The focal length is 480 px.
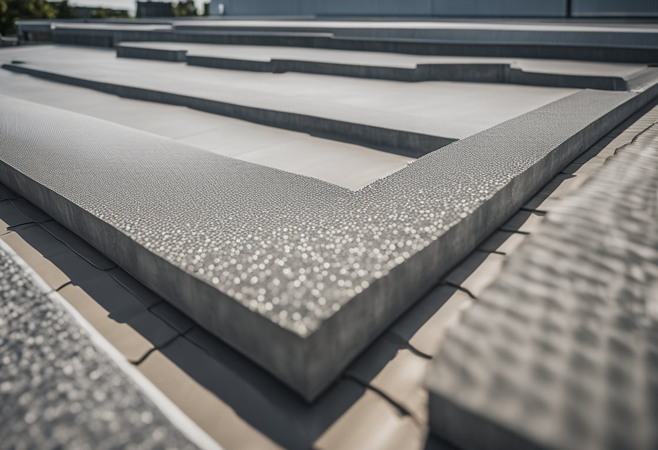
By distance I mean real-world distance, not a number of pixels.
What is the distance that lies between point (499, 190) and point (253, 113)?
11.3 ft

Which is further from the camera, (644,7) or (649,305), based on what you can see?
(644,7)

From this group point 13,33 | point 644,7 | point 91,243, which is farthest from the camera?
point 13,33

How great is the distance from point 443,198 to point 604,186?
2.05ft

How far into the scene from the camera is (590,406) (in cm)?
103

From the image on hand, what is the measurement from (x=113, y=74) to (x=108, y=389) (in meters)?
8.33

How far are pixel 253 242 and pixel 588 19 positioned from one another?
1735 centimetres

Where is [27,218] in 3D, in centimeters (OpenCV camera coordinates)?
(-180, -4, 287)

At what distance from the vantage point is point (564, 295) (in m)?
1.35

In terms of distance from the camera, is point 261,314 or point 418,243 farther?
point 418,243

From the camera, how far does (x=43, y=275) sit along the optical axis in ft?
7.20

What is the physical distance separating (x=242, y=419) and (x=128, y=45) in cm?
1276

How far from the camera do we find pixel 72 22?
964 inches

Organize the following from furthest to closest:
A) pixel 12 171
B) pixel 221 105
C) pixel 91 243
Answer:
pixel 221 105, pixel 12 171, pixel 91 243

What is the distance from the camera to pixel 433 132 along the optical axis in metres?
3.79

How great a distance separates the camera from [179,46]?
12.2 m

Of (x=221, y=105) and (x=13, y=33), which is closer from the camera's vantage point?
(x=221, y=105)

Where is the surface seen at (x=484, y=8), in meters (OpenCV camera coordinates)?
(5.99, -8.35, 18.60)

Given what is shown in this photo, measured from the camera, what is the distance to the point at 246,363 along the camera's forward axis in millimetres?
1577

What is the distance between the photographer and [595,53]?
7.40 m

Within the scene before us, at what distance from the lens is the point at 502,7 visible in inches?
713

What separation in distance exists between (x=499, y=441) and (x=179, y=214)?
149 centimetres

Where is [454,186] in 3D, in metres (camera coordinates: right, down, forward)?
(0.57, -0.18, 2.21)
